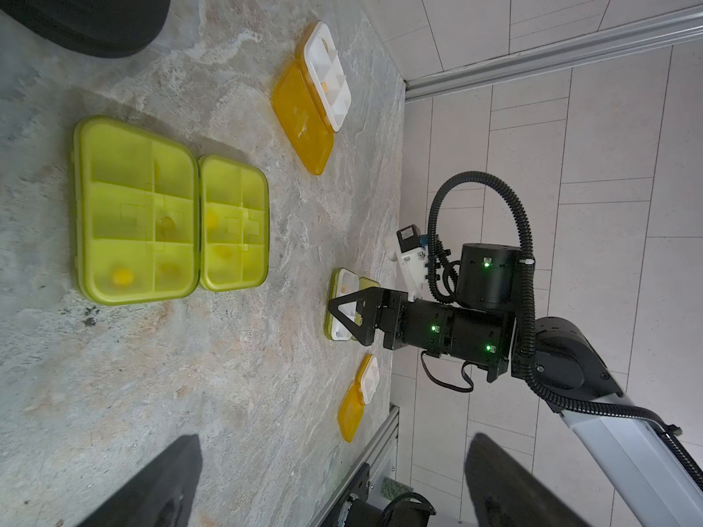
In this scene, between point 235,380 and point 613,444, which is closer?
point 235,380

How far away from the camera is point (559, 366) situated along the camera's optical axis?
299mm

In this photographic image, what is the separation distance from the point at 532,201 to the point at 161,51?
0.619 m

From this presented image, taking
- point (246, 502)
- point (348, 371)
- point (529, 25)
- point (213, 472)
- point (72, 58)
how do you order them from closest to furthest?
point (72, 58) < point (213, 472) < point (246, 502) < point (348, 371) < point (529, 25)

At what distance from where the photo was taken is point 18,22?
13.0 cm

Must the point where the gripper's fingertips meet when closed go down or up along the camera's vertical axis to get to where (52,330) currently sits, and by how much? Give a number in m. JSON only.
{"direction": "up", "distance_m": 0.022}

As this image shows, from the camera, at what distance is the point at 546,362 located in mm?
302

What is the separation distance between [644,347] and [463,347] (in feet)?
1.429

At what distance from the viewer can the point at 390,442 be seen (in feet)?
2.219

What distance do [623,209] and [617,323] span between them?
0.608ft

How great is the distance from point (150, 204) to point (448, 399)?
694 mm

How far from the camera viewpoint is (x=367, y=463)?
21.18 inches

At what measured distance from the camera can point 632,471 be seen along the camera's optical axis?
0.290 meters

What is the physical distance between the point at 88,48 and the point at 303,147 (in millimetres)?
191

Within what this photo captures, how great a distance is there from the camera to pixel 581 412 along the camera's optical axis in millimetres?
296

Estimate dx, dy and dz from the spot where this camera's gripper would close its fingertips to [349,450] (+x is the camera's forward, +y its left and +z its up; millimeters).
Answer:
(393, -2, -242)

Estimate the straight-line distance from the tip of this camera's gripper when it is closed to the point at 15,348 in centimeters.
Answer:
16.2

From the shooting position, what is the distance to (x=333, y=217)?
393mm

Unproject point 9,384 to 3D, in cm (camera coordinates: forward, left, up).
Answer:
(12.8, 16.5, -5.4)

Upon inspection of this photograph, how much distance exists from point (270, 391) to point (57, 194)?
232mm

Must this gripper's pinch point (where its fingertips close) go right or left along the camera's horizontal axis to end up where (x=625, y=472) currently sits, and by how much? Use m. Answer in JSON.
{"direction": "right", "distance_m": 0.269}

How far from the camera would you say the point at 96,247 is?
145 millimetres

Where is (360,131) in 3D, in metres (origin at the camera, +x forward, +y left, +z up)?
(0.453, -0.011, 0.184)

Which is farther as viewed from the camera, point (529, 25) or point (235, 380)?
point (529, 25)

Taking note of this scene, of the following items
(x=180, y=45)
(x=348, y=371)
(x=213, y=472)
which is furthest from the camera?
(x=348, y=371)

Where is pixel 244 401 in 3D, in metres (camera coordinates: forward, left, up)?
(0.266, 0.101, -0.122)
